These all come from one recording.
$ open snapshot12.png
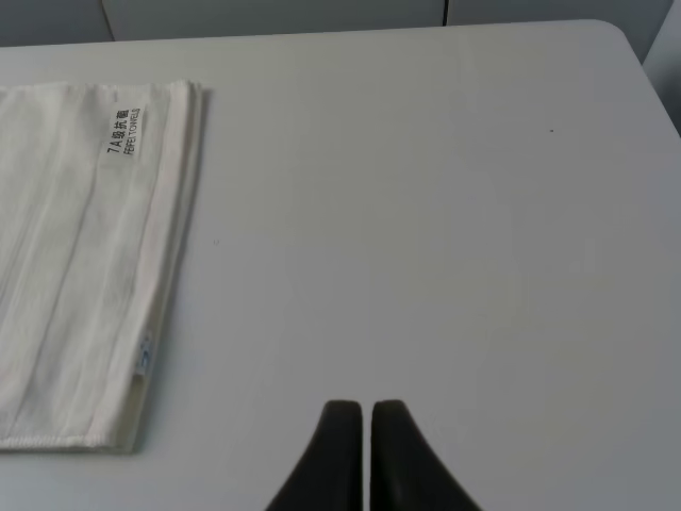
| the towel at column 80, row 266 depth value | 17.5 inches |
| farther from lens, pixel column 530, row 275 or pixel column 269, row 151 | pixel column 269, row 151 |
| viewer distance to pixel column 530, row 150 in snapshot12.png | 20.2 inches |
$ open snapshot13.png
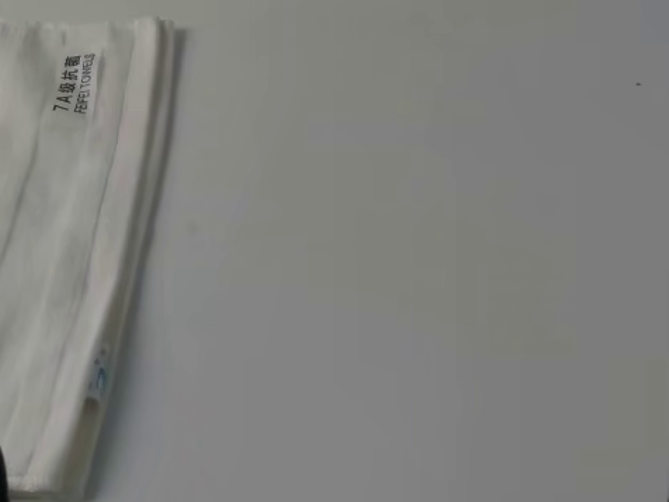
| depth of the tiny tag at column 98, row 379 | 15.8 inches |
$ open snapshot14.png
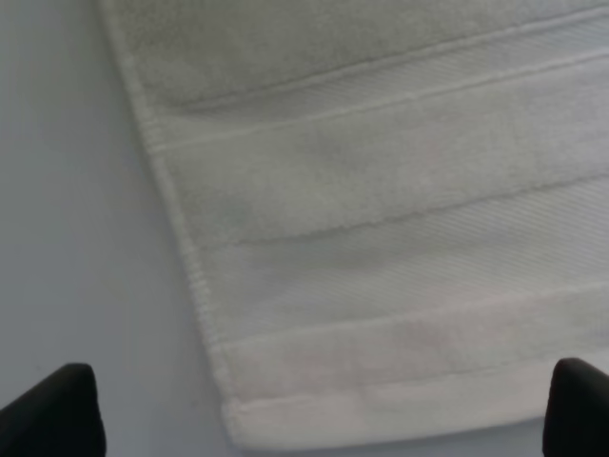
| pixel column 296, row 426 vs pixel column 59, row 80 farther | pixel column 296, row 426 |
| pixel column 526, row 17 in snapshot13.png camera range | 22.2 inches |
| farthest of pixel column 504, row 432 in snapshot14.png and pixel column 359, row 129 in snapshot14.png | pixel column 504, row 432 in snapshot14.png |
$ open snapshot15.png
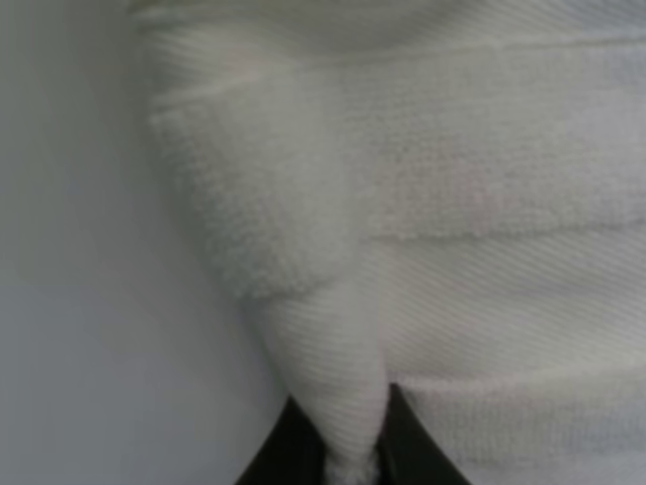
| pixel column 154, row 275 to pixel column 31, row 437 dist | 1.7 inches |
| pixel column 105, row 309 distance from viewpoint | 4.5 inches |
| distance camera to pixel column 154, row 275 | 4.4 inches |
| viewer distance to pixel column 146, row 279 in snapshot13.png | 17.3 inches |
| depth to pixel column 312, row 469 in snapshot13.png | 14.9 inches |
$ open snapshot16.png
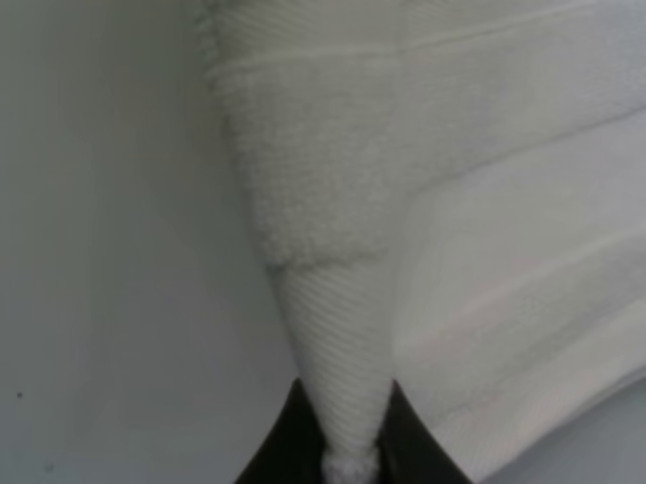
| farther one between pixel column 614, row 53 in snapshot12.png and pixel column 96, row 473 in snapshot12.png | pixel column 614, row 53 in snapshot12.png |
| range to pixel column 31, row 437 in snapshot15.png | 4.9 inches |
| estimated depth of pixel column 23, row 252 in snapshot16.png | 7.2 inches |
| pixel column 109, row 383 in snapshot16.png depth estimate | 7.8 inches |
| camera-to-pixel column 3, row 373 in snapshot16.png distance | 7.6 inches |
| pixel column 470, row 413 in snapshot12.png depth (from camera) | 15.0 inches |
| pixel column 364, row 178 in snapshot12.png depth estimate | 19.5 inches |
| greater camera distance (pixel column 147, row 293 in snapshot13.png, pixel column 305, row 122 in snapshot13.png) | pixel column 305, row 122 in snapshot13.png |
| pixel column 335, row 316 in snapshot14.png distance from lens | 7.0 inches |
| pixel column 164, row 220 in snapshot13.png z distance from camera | 18.2 inches |
